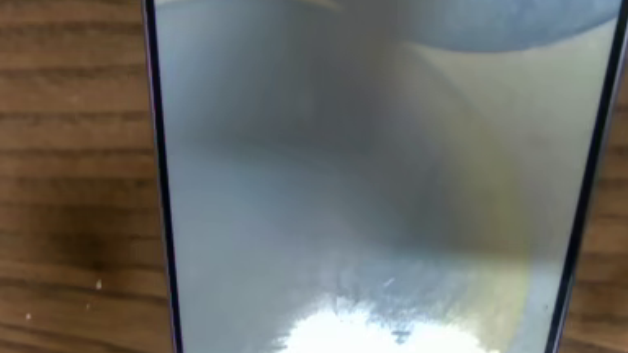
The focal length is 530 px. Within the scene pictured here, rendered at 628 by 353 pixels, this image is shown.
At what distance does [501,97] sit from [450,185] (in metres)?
0.017

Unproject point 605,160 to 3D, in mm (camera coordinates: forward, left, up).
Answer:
(95, -54, 3)

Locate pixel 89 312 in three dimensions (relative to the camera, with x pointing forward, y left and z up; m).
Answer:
(0.116, 0.049, -0.030)

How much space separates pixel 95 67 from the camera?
3.94 inches

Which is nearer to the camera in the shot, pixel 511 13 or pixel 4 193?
pixel 511 13

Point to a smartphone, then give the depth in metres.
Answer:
(386,214), 0.095 metres

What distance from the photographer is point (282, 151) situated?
9.3 cm

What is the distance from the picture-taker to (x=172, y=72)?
3.60 inches

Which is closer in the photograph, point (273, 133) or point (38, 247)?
point (273, 133)

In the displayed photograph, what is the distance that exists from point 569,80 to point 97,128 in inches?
3.32

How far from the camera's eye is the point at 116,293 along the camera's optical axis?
0.114 metres

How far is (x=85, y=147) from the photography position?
0.344 ft

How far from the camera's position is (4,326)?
0.393 feet

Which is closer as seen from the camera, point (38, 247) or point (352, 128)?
point (352, 128)

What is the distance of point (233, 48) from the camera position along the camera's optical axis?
0.292 feet

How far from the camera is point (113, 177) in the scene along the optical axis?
0.348 feet

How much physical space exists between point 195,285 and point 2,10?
0.198 feet

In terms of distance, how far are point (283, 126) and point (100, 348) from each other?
0.228ft
